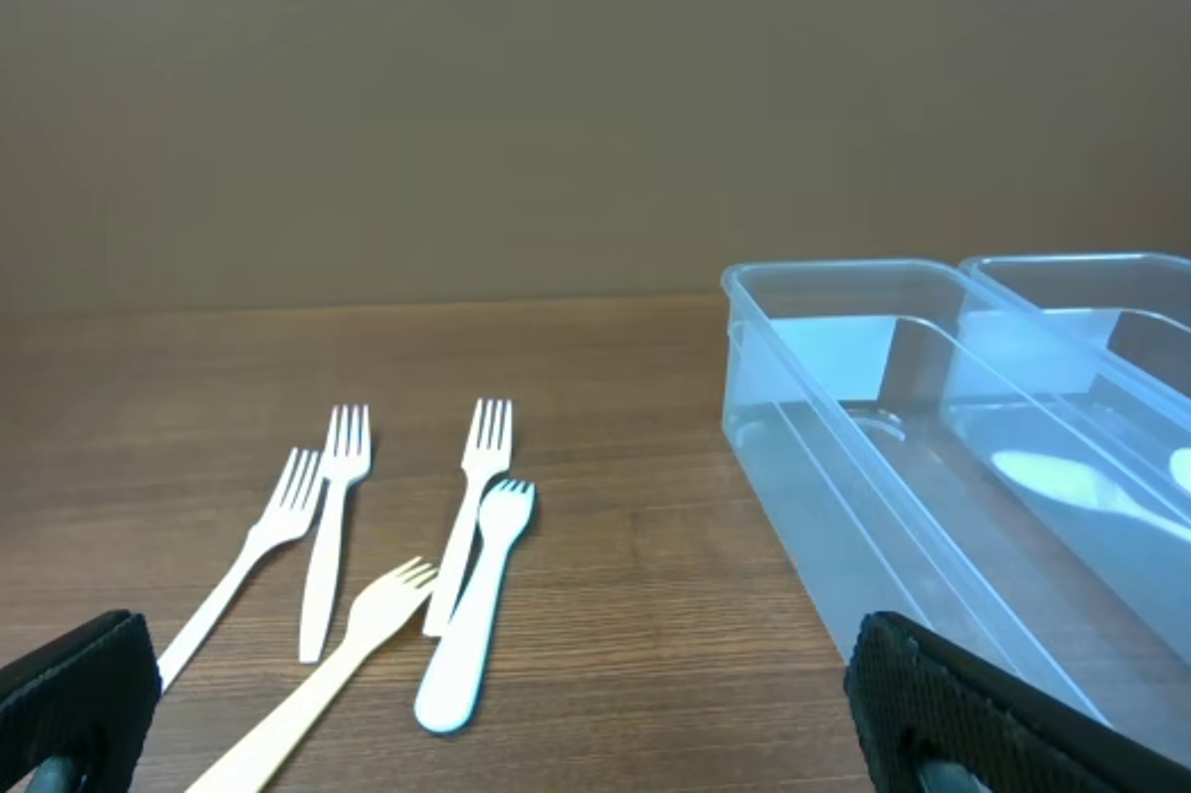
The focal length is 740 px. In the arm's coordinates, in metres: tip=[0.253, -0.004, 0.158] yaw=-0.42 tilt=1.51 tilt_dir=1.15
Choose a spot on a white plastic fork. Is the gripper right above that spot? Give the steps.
White plastic fork: pixel (282, 528)
Where the gripper would land: below the picture
Gap right in the picture ≈ -0.117 m
Gap up in the picture ≈ 0.225 m
Picture right, in the arm's axes = (cos(yaw), sin(yaw)) = (cos(-0.42), sin(-0.42)) = (0.913, -0.408)
Picture up, in the arm's axes = (-sin(yaw), cos(yaw)) = (0.408, 0.913)
Move = gap right × picture right + gap up × picture up = -0.117 × (0.913, -0.408) + 0.225 × (0.408, 0.913) = (-0.015, 0.253) m
New position = tip + move = (0.253, -0.004) + (-0.015, 0.253) = (0.238, 0.249) m
Length of the move = √((-0.015)² + 0.253²) = 0.253 m
Lined up (within 0.02 m)? 0.253 ≥ 0.02, so no
